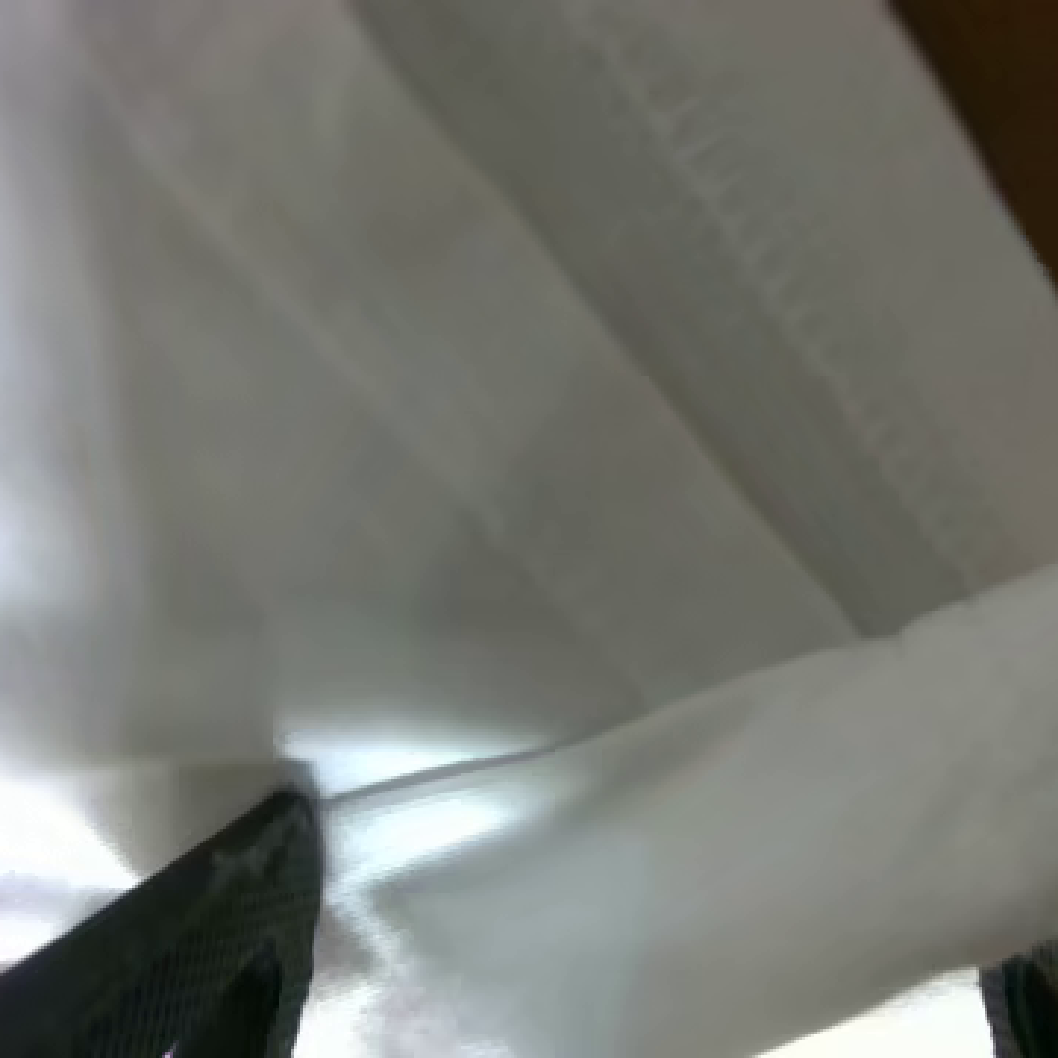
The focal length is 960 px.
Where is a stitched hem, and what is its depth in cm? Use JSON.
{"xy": [833, 380], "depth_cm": 7.7}
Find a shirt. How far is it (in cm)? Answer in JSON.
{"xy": [151, 351], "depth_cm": 7.6}
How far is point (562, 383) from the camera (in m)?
0.077
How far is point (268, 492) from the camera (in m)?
0.081
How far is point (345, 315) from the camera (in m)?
0.075
